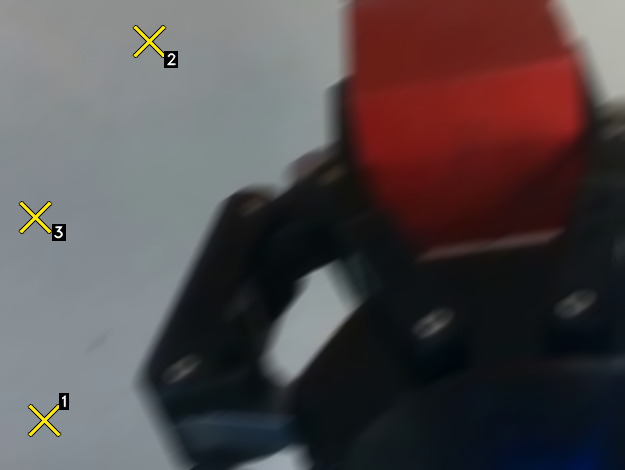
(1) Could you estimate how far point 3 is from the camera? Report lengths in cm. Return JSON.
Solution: {"result_cm": 53.9}
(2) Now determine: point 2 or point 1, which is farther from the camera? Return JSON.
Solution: {"result": "point 1"}
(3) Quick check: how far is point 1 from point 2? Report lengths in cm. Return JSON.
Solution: {"result_cm": 31.9}
